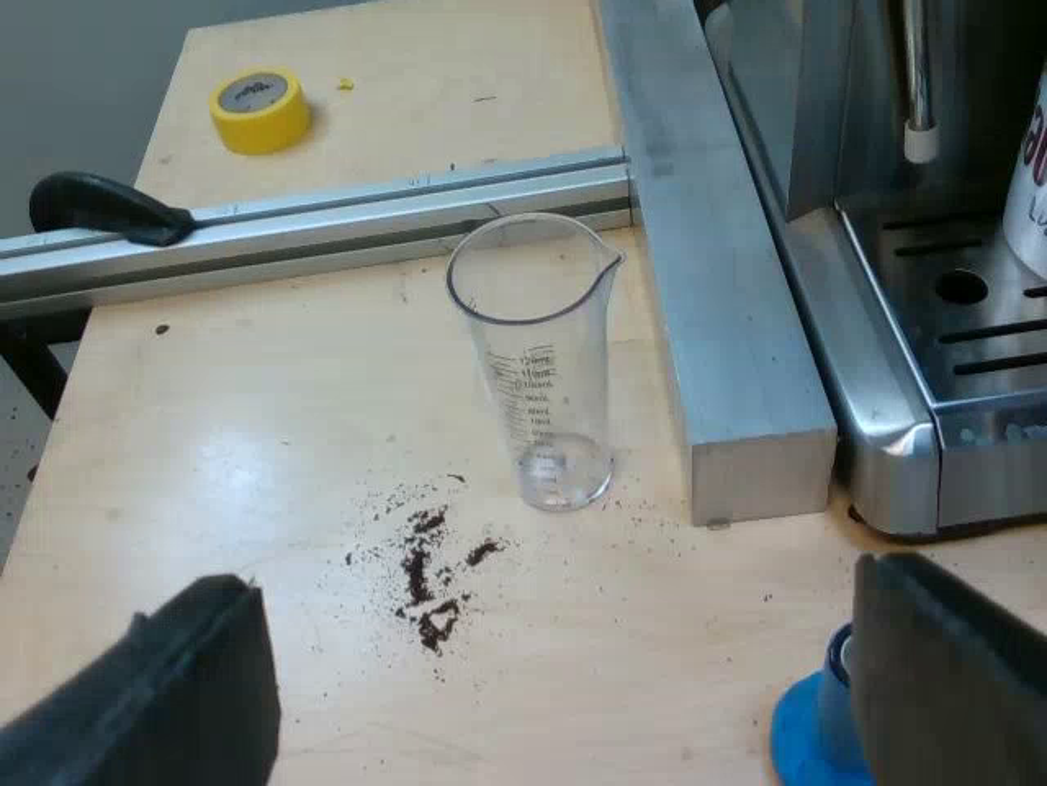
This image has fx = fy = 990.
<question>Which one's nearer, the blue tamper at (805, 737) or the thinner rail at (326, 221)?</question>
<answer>the blue tamper</answer>
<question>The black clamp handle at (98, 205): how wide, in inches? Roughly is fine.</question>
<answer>1 inch</answer>
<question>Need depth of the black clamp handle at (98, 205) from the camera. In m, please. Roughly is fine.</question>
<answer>0.50 meters</answer>
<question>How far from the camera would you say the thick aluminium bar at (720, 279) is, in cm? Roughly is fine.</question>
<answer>40 centimeters</answer>
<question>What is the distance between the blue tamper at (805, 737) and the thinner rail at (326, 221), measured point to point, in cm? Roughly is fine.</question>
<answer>33 centimeters</answer>
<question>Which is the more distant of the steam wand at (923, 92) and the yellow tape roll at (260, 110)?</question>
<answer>the yellow tape roll</answer>
